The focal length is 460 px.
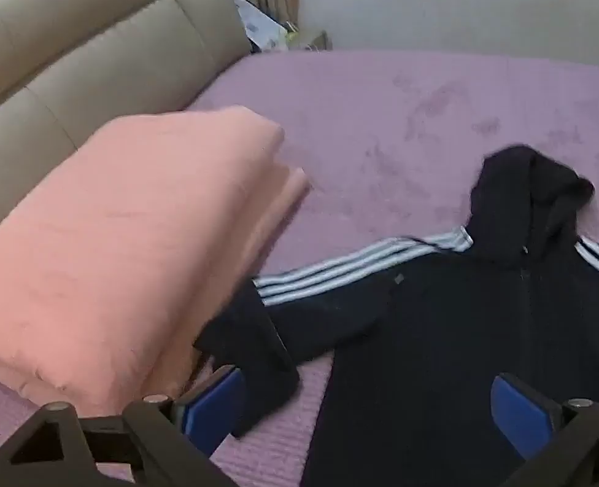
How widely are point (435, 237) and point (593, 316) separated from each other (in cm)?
24.1

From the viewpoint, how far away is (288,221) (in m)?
0.713

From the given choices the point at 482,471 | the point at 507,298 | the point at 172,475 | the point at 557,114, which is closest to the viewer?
the point at 172,475

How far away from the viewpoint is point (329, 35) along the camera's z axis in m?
1.957

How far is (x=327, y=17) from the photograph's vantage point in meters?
1.922

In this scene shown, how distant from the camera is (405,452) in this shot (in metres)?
0.413

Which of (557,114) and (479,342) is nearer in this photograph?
(479,342)

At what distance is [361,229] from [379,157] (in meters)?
0.192

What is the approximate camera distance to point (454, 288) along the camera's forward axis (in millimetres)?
542

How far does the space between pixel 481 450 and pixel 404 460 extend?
79mm

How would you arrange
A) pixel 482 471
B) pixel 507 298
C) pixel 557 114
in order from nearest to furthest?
1. pixel 482 471
2. pixel 507 298
3. pixel 557 114

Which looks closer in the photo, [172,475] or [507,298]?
[172,475]

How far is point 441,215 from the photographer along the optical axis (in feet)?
2.178

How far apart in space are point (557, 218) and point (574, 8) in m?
1.438

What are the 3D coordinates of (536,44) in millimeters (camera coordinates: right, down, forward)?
(950, -845, 1584)

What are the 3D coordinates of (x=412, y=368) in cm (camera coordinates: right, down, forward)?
(12.2, 13.7, 47.9)

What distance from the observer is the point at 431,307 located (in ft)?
1.737

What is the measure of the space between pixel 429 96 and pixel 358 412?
0.721 meters

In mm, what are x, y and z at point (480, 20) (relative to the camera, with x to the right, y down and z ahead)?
(720, -943, 1637)

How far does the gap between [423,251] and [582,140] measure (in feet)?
1.510

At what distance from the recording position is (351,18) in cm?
187.4

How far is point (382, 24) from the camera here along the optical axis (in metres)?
1.834

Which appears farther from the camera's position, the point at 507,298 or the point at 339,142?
the point at 339,142
